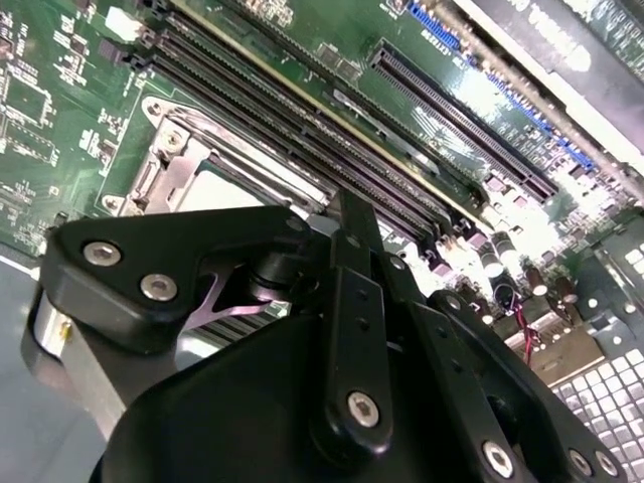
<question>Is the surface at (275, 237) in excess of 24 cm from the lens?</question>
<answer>Nope</answer>
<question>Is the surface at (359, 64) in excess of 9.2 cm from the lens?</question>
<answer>Yep</answer>
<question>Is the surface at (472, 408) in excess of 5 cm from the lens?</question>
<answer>Yep</answer>
